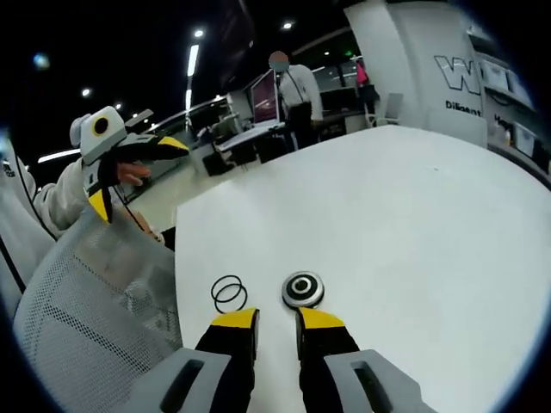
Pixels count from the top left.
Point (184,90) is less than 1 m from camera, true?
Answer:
no
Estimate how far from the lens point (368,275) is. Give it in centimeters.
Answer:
17.5 cm
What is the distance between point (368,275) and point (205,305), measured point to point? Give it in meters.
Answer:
0.198 m
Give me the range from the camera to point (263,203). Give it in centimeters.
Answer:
37.6 cm
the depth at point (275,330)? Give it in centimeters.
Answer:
15.3 cm
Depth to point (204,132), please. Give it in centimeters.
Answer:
324.3 cm
